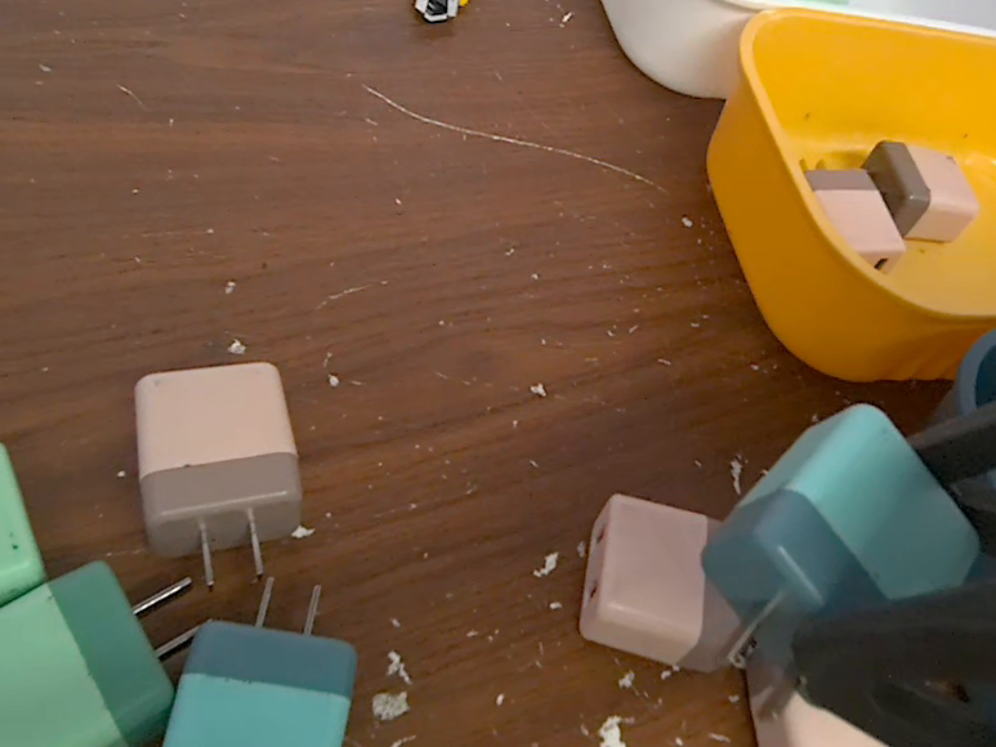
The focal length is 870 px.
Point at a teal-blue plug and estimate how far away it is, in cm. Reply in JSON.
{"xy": [257, 737], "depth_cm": 21.0}
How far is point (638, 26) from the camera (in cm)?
42.5
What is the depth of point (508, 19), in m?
0.431
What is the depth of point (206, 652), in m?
0.216
